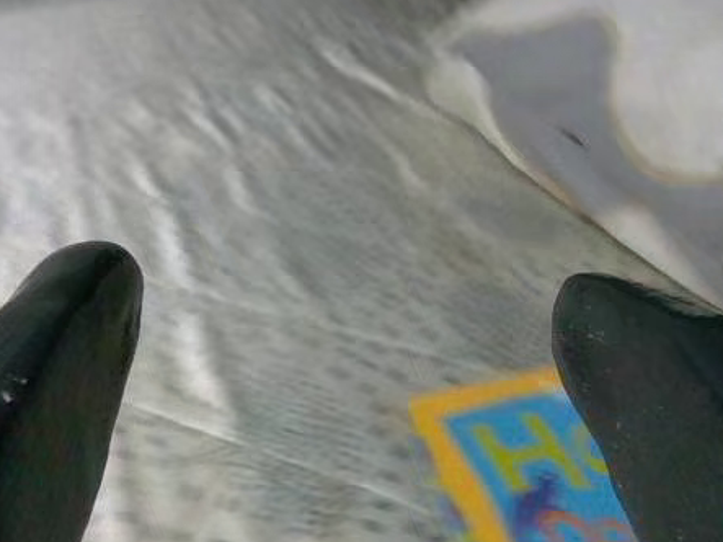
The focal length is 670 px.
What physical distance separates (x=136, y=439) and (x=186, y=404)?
33mm

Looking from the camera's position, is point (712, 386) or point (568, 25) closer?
point (712, 386)

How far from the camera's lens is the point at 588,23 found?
1.585 ft

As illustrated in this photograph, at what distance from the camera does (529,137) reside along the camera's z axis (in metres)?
0.535

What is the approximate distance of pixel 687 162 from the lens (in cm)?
39.3

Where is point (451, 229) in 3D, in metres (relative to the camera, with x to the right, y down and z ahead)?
(0.066, -0.032, 0.505)

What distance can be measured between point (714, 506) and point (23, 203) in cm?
59.6

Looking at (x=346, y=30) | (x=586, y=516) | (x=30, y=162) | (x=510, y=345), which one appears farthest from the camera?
(x=346, y=30)

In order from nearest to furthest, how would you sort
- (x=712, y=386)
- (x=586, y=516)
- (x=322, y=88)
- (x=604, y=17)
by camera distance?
(x=712, y=386) → (x=586, y=516) → (x=604, y=17) → (x=322, y=88)

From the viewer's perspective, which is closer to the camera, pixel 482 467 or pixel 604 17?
pixel 482 467

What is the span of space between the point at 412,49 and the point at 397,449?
61.8cm

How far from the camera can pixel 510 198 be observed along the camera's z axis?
540 mm

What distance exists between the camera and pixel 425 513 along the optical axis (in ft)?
1.022

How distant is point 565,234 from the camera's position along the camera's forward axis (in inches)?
19.56

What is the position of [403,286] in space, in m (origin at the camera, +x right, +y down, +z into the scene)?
(0.027, 0.010, 0.449)

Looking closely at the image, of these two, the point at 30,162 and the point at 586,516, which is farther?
the point at 30,162

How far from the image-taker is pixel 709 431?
0.073 m

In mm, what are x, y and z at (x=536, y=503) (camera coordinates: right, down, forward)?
(78, 105, 311)

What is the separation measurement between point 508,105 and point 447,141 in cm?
8.7

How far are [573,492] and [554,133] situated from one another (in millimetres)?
282

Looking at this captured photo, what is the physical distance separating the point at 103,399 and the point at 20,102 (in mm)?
790

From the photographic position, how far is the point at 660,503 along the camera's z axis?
8.2cm

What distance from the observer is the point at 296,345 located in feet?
1.325
